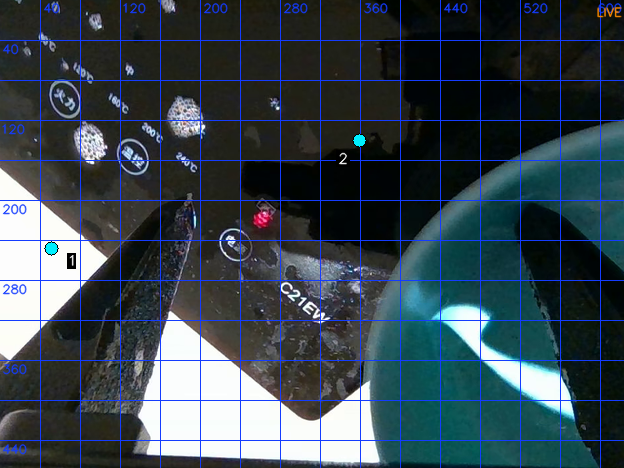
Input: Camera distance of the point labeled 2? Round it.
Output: The distance from the camera to the point labeled 2 comes out to 5 inches.
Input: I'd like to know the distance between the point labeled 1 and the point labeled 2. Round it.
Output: Between the point labeled 1 and the point labeled 2, the distance is 5 inches.
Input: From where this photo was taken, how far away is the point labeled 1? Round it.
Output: The point labeled 1 lies at roughly 7 inches from the camera.
